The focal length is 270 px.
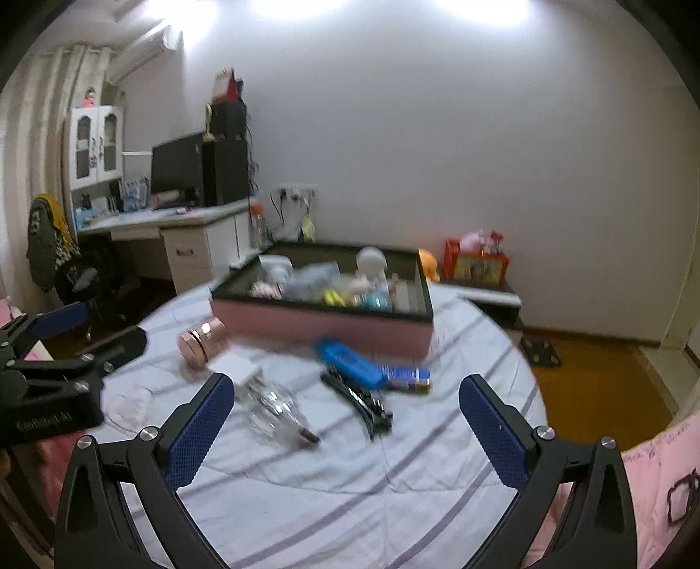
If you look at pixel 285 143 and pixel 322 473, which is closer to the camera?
pixel 322 473

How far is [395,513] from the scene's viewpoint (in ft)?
0.465

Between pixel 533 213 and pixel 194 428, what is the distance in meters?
1.701

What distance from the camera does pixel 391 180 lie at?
4.333 feet

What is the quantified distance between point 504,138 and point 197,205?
68.03 inches

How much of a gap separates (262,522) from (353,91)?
5.256ft

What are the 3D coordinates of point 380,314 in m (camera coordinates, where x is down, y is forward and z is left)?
(0.015, 0.288, -0.039)

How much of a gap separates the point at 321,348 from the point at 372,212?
125.7 centimetres

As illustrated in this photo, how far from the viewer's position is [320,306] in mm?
297

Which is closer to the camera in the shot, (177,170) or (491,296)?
(491,296)

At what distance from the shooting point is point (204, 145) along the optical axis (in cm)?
105.6

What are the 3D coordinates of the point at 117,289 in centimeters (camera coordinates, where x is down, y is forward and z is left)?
(-7.3, 137.7, 157.8)

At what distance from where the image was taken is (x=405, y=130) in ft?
3.864

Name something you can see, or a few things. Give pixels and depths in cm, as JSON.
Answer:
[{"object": "round desk", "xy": [350, 490], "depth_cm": 16.0}]

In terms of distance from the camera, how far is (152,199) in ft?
5.151

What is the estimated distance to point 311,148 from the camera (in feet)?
4.294

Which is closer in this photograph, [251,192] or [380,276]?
[380,276]

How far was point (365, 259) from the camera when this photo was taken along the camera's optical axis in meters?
0.419
